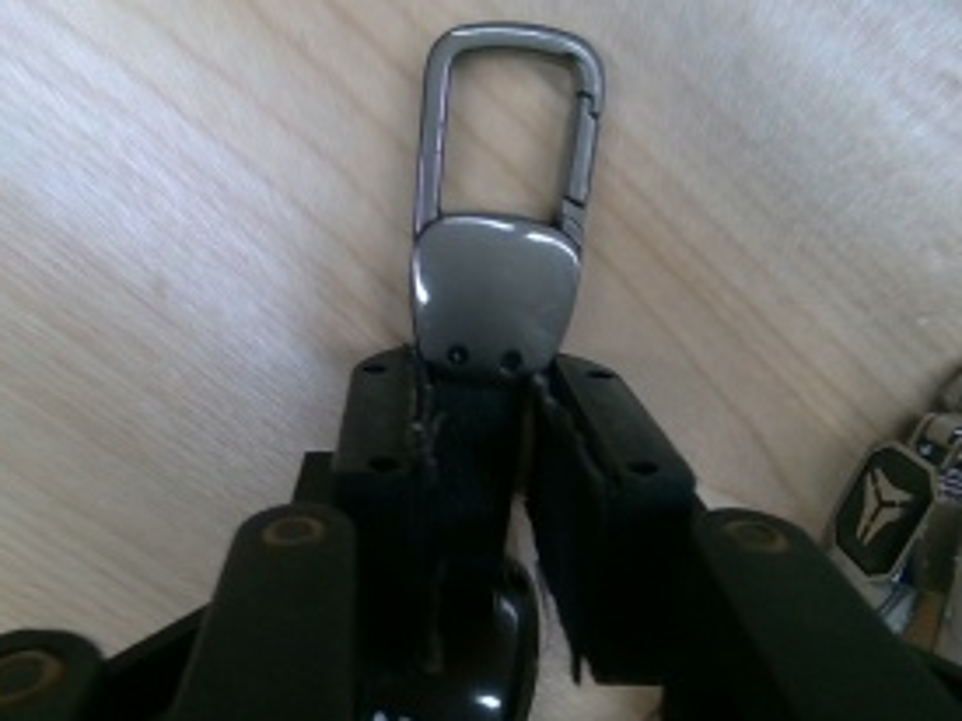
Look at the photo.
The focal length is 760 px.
Input: Let's figure out how wide the silver carabiner key clip at (494, 260) is.
(A) 10 mm
(B) 21 mm
Output: (B) 21 mm
Input: What is the longest measurement of the silver carabiner key clip at (494, 260)?
(A) 22 mm
(B) 43 mm
Output: (B) 43 mm
